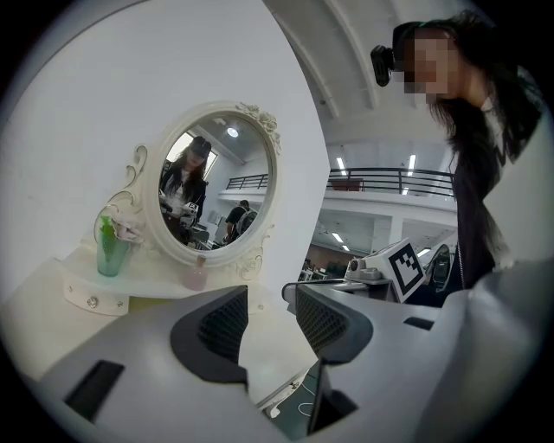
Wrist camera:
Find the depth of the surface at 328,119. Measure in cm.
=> 408.7
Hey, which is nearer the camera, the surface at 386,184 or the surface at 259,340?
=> surface at 259,340
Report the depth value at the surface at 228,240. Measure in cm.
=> 52.0
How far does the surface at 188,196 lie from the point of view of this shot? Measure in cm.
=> 38.2
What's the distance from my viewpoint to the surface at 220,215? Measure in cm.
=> 48.5
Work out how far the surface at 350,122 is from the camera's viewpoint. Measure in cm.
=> 373.2
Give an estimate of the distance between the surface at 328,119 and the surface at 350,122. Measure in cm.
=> 83.2
